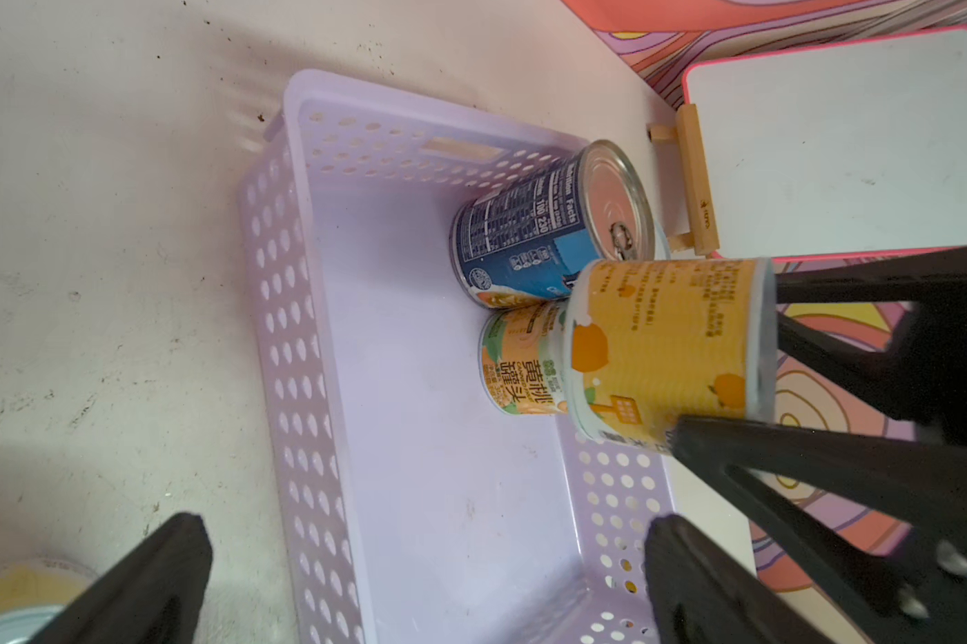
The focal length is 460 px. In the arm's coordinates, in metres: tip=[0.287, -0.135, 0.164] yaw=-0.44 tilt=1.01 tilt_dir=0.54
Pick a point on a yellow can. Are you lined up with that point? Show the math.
Yellow can: pixel (669, 325)
Spot straight below the gripper: (200, 486)
Error right in the picture ≈ 0.106 m
Error up in the picture ≈ 0.055 m
Picture right, in the arm's axes = (cos(yaw), sin(yaw)) = (cos(-0.44), sin(-0.44)) = (0.905, -0.426)
Picture up, in the arm's axes = (-sin(yaw), cos(yaw)) = (0.426, 0.905)
Move = error right × picture right + error up × picture up = 0.106 × (0.905, -0.426) + 0.055 × (0.426, 0.905) = (0.119, 0.005) m
Goal = tip + move = (0.287, -0.135) + (0.119, 0.005) = (0.406, -0.130) m
Length of the move = √(0.119² + 0.005²) = 0.119 m
Lined up (within 0.02 m)? 0.119 ≥ 0.02, so no
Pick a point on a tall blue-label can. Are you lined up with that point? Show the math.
Tall blue-label can: pixel (563, 218)
Spot straight below the gripper: (200, 486)
Error right in the picture ≈ 0.151 m
Error up in the picture ≈ 0.132 m
Picture right, in the arm's axes = (cos(yaw), sin(yaw)) = (cos(-0.44), sin(-0.44)) = (0.905, -0.426)
Picture up, in the arm's axes = (-sin(yaw), cos(yaw)) = (0.426, 0.905)
Move = error right × picture right + error up × picture up = 0.151 × (0.905, -0.426) + 0.132 × (0.426, 0.905) = (0.193, 0.055) m
Goal = tip + move = (0.287, -0.135) + (0.193, 0.055) = (0.480, -0.080) m
Length of the move = √(0.193² + 0.055²) = 0.201 m
Lined up (within 0.02 m)? 0.201 ≥ 0.02, so no
